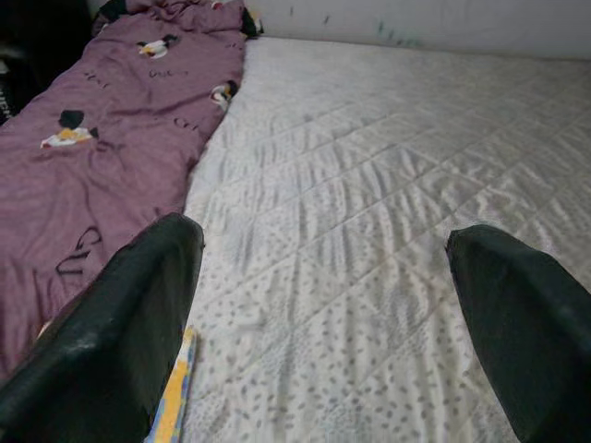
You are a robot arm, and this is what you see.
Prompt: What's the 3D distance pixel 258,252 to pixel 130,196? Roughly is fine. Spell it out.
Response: two hundred sixteen millimetres

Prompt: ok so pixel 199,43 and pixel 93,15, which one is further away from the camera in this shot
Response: pixel 93,15

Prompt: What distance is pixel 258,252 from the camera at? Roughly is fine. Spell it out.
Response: five hundred forty-six millimetres

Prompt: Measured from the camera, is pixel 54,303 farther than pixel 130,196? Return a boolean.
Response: false

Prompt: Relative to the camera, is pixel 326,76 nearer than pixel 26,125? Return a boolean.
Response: false

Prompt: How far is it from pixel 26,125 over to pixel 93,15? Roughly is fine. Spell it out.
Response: seven hundred forty-four millimetres

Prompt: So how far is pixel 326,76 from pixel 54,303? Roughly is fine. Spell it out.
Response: eight hundred seventy-six millimetres

